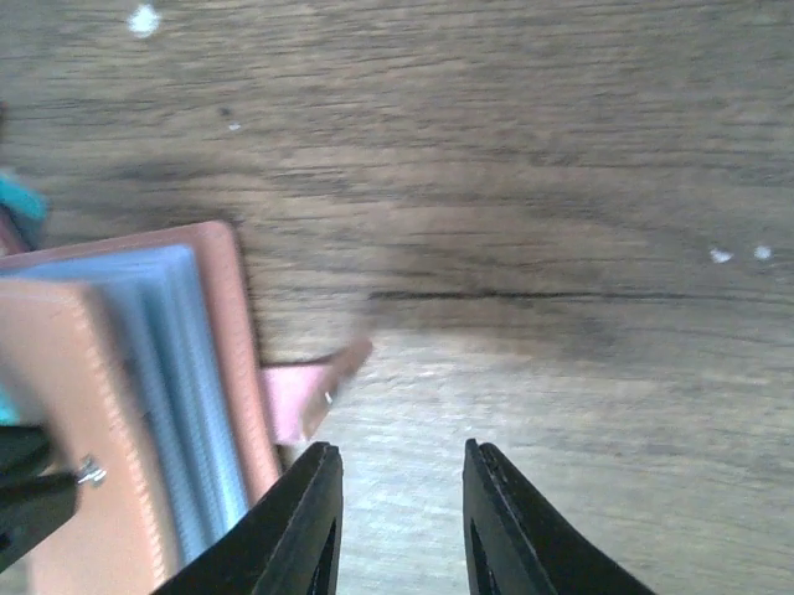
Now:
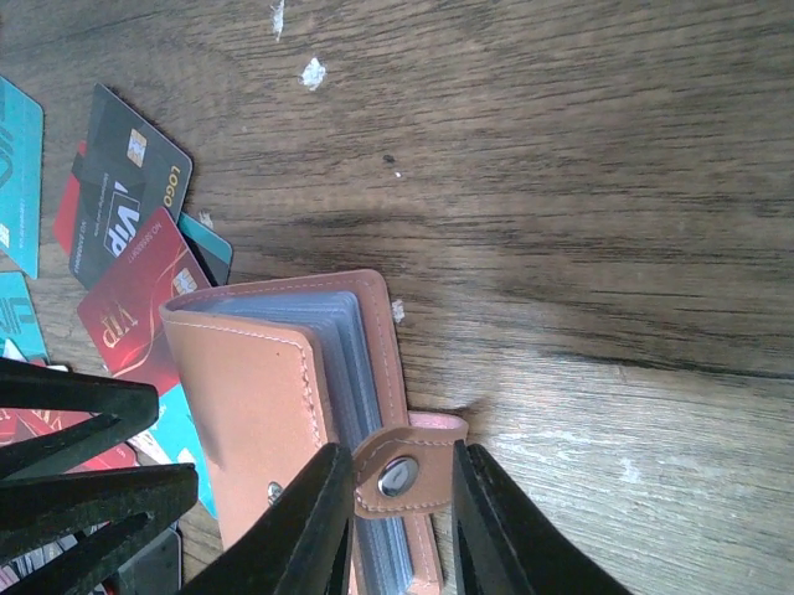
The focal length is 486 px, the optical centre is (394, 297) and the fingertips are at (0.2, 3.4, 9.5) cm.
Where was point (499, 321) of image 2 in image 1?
[333, 268]
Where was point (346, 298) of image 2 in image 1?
[177, 253]
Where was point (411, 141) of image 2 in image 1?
[247, 95]
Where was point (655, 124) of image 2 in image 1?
[457, 89]
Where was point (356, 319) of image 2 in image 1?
[190, 273]
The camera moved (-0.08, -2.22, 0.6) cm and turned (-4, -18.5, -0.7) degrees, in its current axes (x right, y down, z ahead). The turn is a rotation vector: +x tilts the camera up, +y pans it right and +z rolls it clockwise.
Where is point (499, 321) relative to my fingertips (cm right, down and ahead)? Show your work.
Same point in image 1: (333, 268)
Lens distortion: small
With the camera's turn undone = (333, 268) rotated by (4, 18.5, 0.7) degrees = (492, 233)
Shift in y = 233 - 321 = -88 px
Pixels from centre = 233 - 297 = -64 px
Depth = (focal length × move down - pixels from centre × move ahead) / shift = (486 × (-2.22) - (-64) × 0.6) / (-88) = (-1078.92 - (-38.4)) / (-88) = -1040.52 / (-88) = 11.8 cm
Right of the camera = (x - centre x) × depth / focal length = (499 - 394) × 11.8 / 486 = 2.5 cm
Down from the camera = (y - centre y) × depth / focal length = (321 - 297) × 11.8 / 486 = 0.6 cm
Offset = (right, down, depth) - fingertips = (2.5, 0.6, 11.8) - (0.2, 3.4, 9.5) = (2.3, -2.8, 2.3) cm
Would the fingertips close on that exact spot? no
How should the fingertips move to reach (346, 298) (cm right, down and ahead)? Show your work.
Same point in image 1: (177, 253)
Lens distortion: small
With the camera's turn undone = (177, 253) rotated by (4, 18.5, 0.7) degrees = (346, 222)
Shift in y = 222 - 298 = -76 px
Pixels from centre = 222 - 297 = -75 px
Depth = (focal length × move down - pixels from centre × move ahead) / shift = (486 × (-2.22) - (-75) × 0.6) / (-76) = (-1078.92 - (-45)) / (-76) = -1033.92 / (-76) = 13.6 cm
Right of the camera = (x - centre x) × depth / focal length = (346 - 394) × 13.6 / 486 = -1.3 cm
Down from the camera = (y - centre y) × depth / focal length = (298 - 297) × 13.6 / 486 = 0.0 cm
Offset = (right, down, depth) - fingertips = (-1.3, 0.0, 13.6) - (0.2, 3.4, 9.5) = (-1.5, -3.4, 4.1) cm
Would the fingertips close on that exact spot? no
